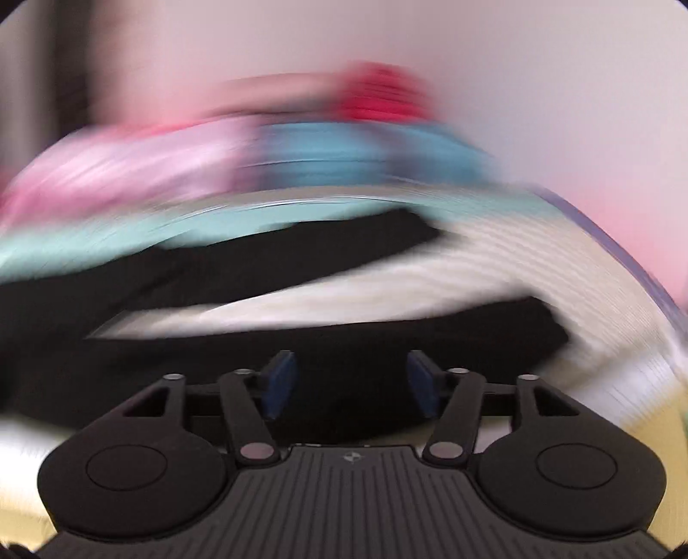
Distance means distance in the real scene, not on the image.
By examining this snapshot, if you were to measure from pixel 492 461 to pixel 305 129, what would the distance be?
1.124 metres

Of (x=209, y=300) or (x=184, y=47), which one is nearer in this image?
(x=209, y=300)

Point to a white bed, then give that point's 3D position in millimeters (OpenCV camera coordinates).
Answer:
(494, 275), at (158, -7, 329)

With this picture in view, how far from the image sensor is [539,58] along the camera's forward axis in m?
0.614

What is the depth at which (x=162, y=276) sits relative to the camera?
1.062 feet

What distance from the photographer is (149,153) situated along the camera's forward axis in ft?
2.747

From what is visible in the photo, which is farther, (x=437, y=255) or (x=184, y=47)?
(x=184, y=47)

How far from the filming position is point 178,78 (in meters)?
1.116

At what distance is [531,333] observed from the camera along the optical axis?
26.2 centimetres

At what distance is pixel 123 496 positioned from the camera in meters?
0.036

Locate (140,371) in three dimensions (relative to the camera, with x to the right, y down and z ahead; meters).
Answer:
(-0.180, 0.076, 0.223)

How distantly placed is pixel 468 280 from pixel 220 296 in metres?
0.256

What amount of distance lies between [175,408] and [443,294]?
274mm

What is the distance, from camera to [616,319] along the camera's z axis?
27.4cm

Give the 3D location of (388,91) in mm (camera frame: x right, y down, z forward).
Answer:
(155, -803, 1174)

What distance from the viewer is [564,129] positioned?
607mm

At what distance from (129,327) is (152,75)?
150.7cm

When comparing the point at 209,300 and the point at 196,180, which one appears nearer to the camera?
the point at 209,300
